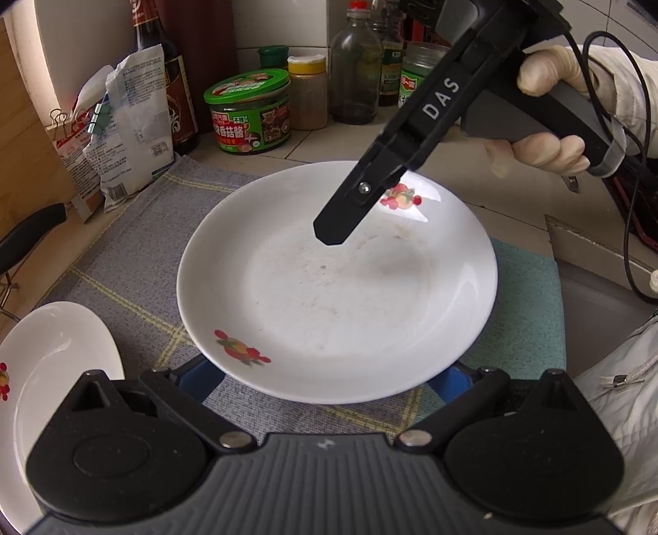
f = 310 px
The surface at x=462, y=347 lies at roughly 4.4 inches from the camera.
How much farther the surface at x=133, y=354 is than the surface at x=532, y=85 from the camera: 2.5 inches.
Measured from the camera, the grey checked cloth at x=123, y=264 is 9.0 inches away.
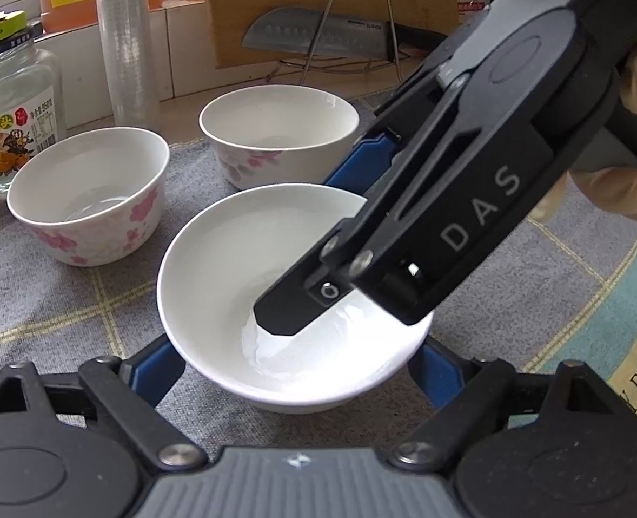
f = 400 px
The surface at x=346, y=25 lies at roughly 14.6 inches from the camera.
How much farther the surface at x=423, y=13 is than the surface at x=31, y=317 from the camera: 9.7 inches.
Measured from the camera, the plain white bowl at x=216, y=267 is 6.9 inches away.
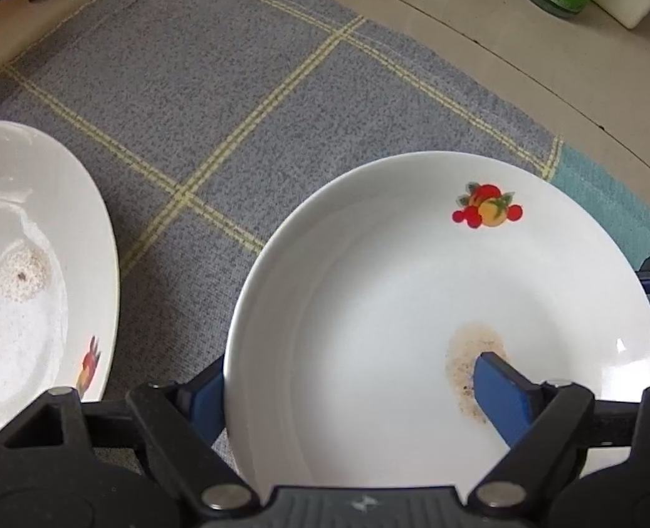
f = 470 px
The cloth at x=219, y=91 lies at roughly 9.5 inches from the camera.
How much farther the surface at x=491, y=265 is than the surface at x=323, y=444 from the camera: 1.3 inches.
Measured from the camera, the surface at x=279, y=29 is 10.4 inches away.
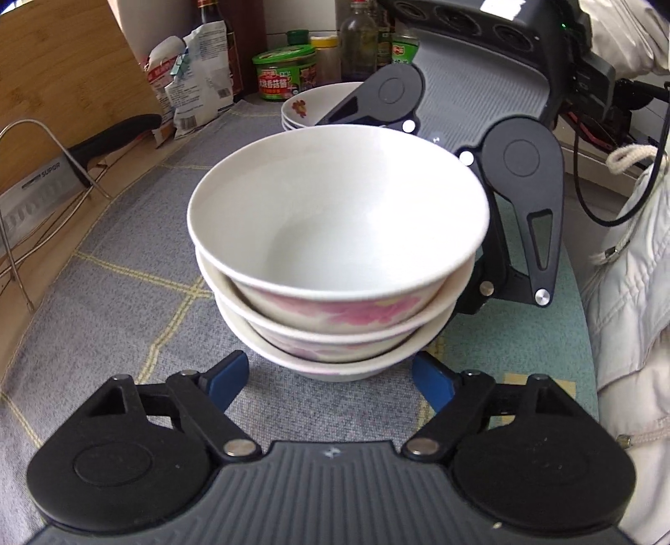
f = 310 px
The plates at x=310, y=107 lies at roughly 12.6 inches from the camera.
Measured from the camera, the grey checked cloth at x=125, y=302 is 7.5 inches away.
